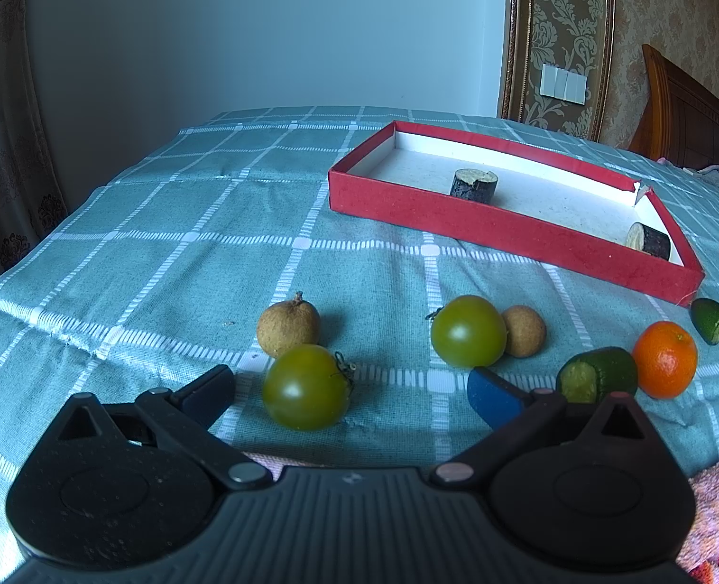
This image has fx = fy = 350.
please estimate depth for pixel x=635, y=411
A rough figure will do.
70 mm

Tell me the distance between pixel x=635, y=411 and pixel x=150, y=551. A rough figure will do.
111 mm

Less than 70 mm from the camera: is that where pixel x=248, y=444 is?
no

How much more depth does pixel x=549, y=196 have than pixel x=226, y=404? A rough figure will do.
190 mm

